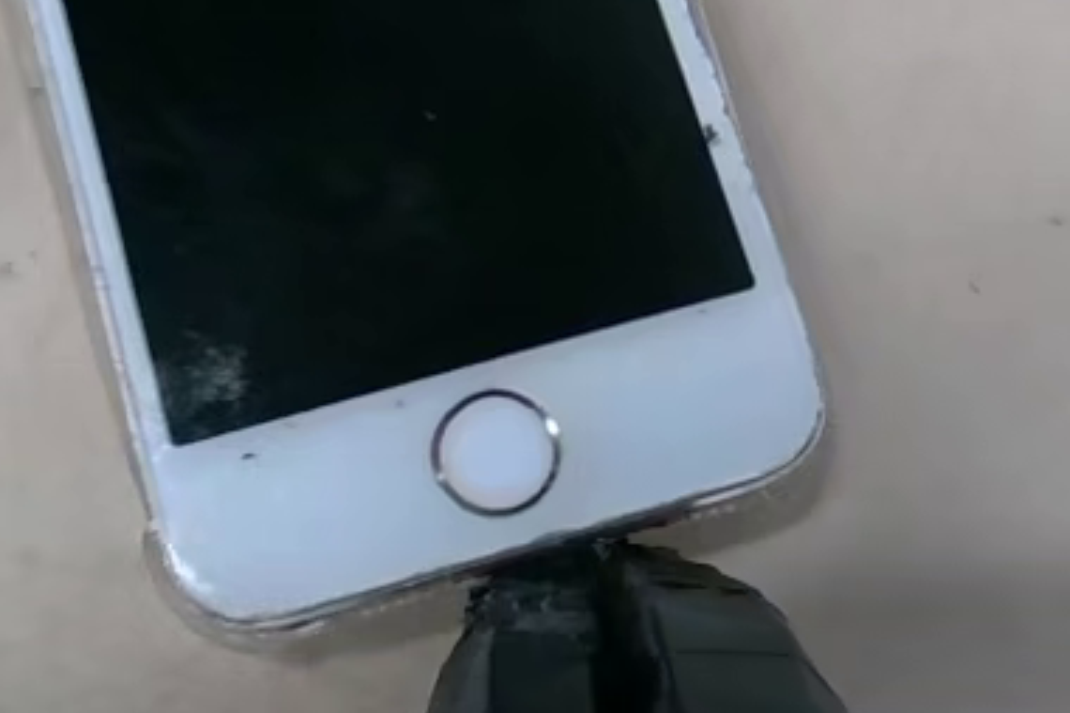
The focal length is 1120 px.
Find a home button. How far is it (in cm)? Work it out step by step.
Position in the image: (496, 446)
Opposite edges: (435, 453), (556, 453)
Size in pixels = 556 - 435 = 121 px
Physical size ≈ 1.0 cm
Distance from the camera = focal length × physical size / size in pixels = 1120 × 1.0 / 121 = 9.3 cm
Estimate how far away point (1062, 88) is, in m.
0.112
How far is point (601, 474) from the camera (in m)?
0.095
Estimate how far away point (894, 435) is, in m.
0.106
